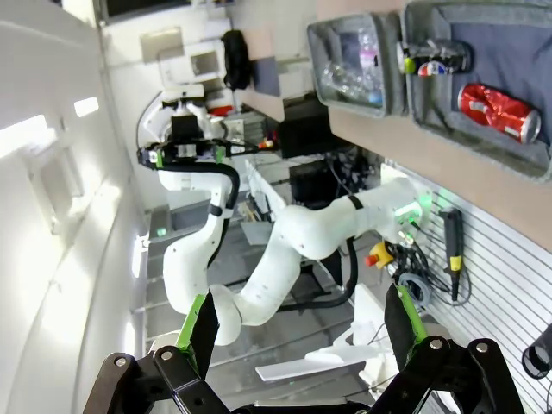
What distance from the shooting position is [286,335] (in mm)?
3556

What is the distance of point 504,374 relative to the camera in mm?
70

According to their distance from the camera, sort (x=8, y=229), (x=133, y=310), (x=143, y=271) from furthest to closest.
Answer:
(x=143, y=271)
(x=133, y=310)
(x=8, y=229)

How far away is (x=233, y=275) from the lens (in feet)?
13.830

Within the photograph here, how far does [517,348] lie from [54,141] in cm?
335.5

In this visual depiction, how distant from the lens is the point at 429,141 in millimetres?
566

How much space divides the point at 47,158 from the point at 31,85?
0.690 m

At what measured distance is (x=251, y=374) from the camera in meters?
3.152

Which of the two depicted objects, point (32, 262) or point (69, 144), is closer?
point (32, 262)

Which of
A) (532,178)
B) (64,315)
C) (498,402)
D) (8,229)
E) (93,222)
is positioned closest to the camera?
(498,402)

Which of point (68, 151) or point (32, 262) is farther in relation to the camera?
point (68, 151)

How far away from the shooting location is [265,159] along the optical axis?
296.9 centimetres

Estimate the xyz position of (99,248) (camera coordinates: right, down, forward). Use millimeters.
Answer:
(-1841, 375, 2990)

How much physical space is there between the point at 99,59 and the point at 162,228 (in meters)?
3.191

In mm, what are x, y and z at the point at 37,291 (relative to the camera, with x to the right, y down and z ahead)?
(-1553, 511, 1623)

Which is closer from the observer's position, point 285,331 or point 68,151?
point 68,151

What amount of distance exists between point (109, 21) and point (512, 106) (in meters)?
5.776

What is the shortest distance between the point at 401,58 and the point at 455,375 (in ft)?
1.493

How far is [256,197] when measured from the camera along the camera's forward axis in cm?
277.1

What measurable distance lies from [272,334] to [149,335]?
153.8cm

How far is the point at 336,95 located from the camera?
79.6 cm

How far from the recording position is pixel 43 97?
7.343 feet

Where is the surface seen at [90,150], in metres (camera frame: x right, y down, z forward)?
(-2.242, -0.767, 3.369)
